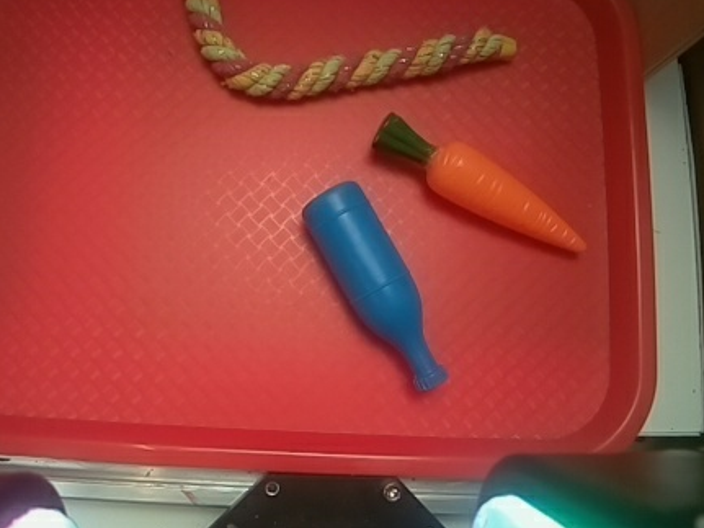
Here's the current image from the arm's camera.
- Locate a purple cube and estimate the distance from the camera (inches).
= No purple cube in view.
